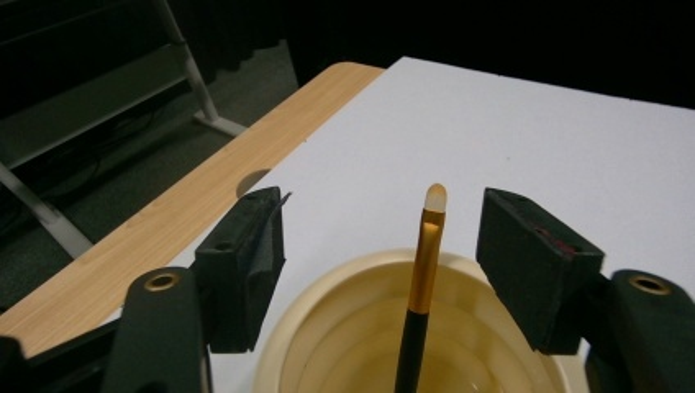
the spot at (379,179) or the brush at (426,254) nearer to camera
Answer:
The brush at (426,254) sits closer.
